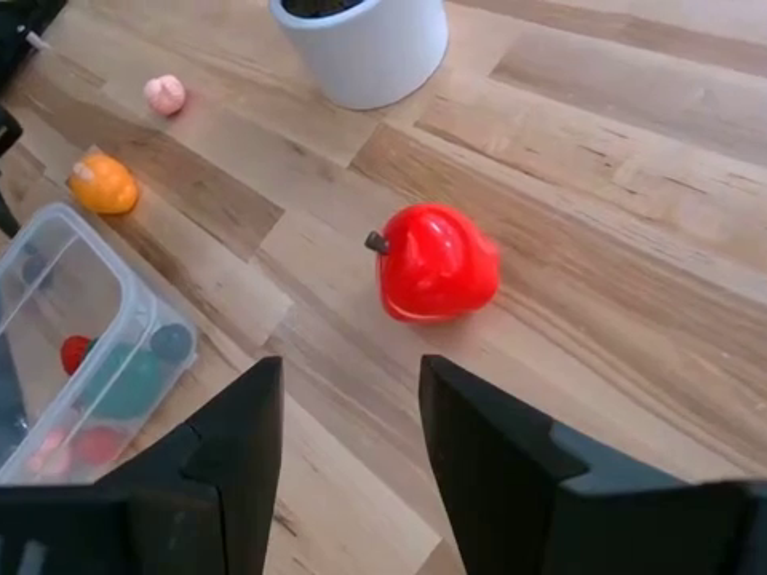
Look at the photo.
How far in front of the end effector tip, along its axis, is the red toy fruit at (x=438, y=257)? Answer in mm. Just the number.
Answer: 129
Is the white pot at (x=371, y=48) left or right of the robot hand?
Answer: right
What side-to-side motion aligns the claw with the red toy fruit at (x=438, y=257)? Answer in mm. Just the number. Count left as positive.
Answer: -48
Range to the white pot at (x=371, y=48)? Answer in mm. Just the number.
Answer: 296
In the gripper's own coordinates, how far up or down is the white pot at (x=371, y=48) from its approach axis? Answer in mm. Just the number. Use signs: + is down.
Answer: -81
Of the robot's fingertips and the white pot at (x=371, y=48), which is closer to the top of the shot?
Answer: the white pot at (x=371, y=48)
